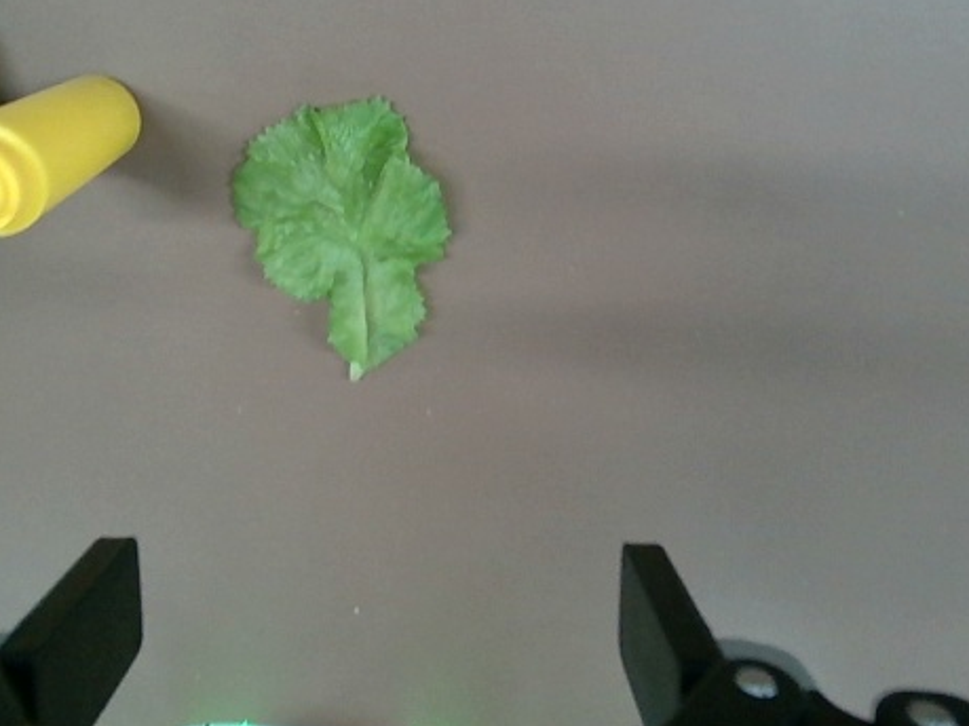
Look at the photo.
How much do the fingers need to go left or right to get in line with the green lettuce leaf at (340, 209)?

left: 44 millimeters

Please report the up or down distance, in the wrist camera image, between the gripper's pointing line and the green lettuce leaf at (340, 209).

up: 56 millimeters

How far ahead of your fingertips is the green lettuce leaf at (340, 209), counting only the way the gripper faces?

approx. 310 millimeters

